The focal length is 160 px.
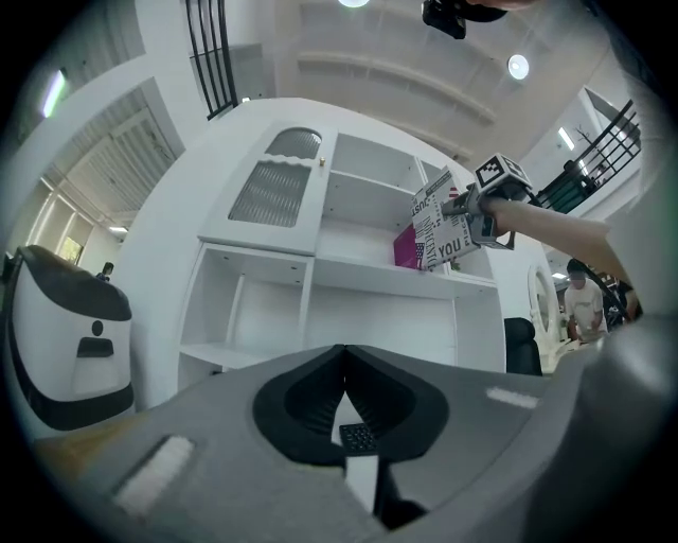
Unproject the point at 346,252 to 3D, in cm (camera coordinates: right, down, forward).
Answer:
(2.7, -6.8, 67.1)

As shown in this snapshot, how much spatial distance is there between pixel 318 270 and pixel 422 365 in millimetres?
393

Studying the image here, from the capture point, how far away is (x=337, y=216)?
0.702 m

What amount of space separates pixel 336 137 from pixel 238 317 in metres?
0.813

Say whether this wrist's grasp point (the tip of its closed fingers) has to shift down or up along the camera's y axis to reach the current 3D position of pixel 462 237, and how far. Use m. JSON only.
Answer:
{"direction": "up", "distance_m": 0.119}

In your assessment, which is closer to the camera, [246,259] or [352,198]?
[246,259]

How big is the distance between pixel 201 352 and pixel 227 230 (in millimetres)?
279

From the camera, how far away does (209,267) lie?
0.340 m

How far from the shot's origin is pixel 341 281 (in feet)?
1.738

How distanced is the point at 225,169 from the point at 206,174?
0.399 ft

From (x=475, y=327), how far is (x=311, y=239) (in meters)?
0.738

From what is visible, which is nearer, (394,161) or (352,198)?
(352,198)

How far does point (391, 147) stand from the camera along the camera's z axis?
0.644 metres

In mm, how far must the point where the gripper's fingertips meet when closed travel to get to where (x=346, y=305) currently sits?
497

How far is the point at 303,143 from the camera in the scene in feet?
1.671

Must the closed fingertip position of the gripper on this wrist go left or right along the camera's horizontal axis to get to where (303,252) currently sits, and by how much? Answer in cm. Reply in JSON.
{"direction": "left", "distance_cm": 9.3}

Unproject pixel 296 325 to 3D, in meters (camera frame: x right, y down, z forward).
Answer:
(-0.162, 0.204, 0.553)

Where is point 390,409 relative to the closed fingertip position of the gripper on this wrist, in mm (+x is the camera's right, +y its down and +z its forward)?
(17, 17, -47)

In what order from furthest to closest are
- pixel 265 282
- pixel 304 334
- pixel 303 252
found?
1. pixel 265 282
2. pixel 303 252
3. pixel 304 334

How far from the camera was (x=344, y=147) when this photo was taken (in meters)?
0.671

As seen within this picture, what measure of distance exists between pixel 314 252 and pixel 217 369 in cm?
47.3

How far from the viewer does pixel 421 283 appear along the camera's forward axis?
1.617 ft

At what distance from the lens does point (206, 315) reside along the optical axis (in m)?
0.335

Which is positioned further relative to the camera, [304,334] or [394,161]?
[394,161]

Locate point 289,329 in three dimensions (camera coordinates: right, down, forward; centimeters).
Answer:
(-18.4, 21.8, 54.3)

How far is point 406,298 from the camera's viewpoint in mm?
654

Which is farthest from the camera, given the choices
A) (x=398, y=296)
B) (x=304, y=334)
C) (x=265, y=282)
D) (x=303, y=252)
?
(x=398, y=296)
